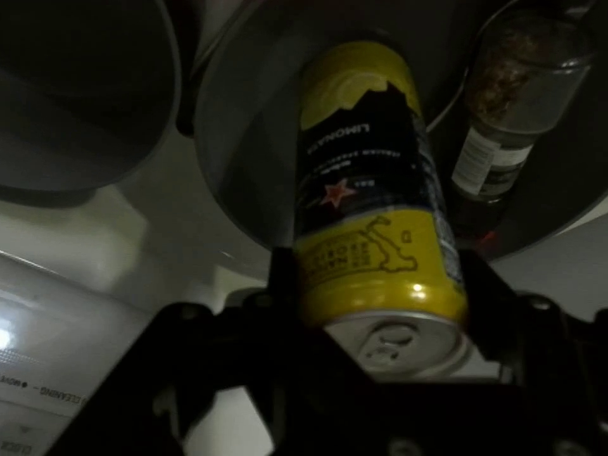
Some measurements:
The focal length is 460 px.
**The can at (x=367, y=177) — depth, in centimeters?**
About 15.3 cm from the camera.

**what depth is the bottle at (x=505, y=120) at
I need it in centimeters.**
Around 20.3 cm.

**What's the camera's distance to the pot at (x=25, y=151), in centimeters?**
It's roughly 24.8 cm from the lens.

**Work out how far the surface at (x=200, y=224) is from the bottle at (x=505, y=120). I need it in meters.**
About 0.224 m.

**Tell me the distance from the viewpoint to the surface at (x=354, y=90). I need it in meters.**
Close to 0.179 m.

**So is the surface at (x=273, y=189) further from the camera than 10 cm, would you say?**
yes

